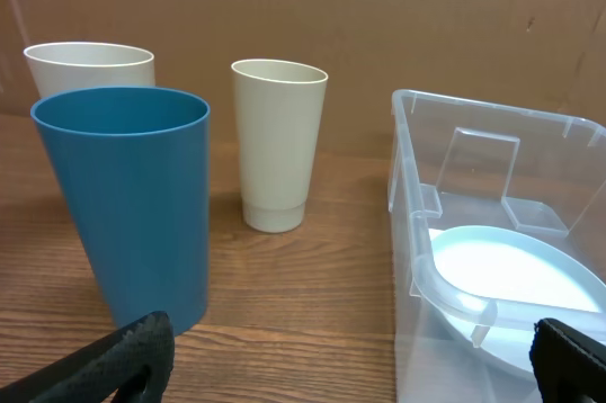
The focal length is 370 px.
In the pointing direction, the distance still to close between the jaws and the plate at pixel x=496, y=262 is 23 centimetres.
Aligning the TCP with the plate at pixel x=496, y=262 requires a shift to the right.
